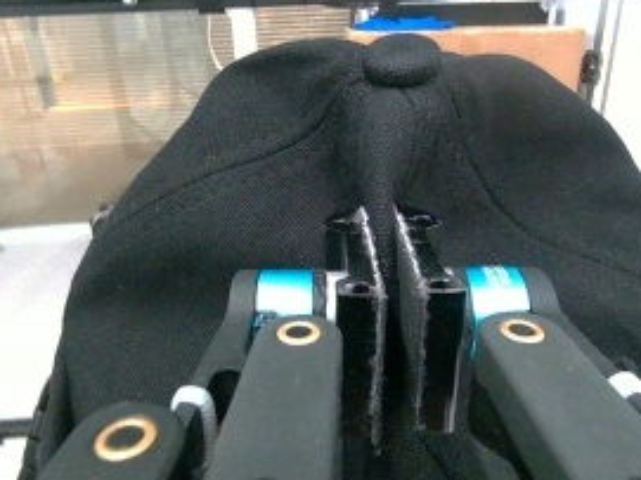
Compare the depth of point (81, 105) and point (237, 242). Which is farther? Answer in a sentence. Answer: It would be point (81, 105).
What's the distance to point (98, 147) from the camera position? Tell me briefly. Answer: Roughly 2.5 m.
In this photo, does point (133, 95) lie less than 6 m from the point the shot was taken from? Answer: yep
Compare the depth of point (1, 381) and point (315, 117). Which is farther? Answer in a sentence. Answer: Point (1, 381) is more distant.
what depth is point (171, 20) at
Tell me briefly. Answer: Maybe 2.2 m.
